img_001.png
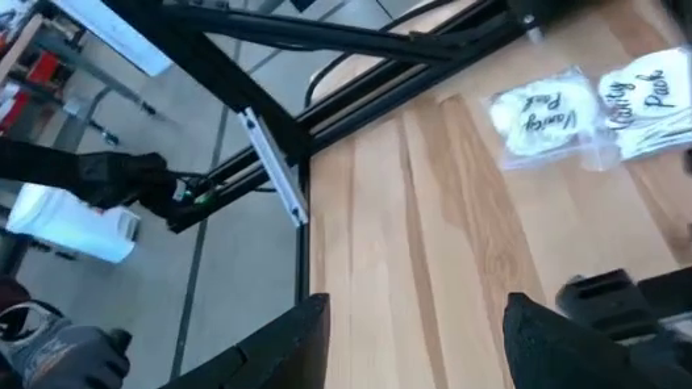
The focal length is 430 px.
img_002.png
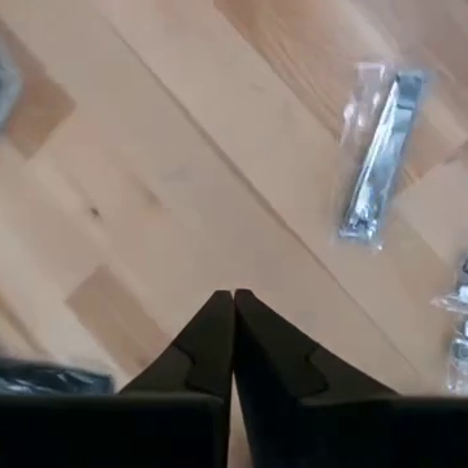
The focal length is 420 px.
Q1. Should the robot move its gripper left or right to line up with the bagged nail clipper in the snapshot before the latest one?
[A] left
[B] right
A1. B

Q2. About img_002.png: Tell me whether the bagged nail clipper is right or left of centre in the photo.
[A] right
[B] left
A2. A

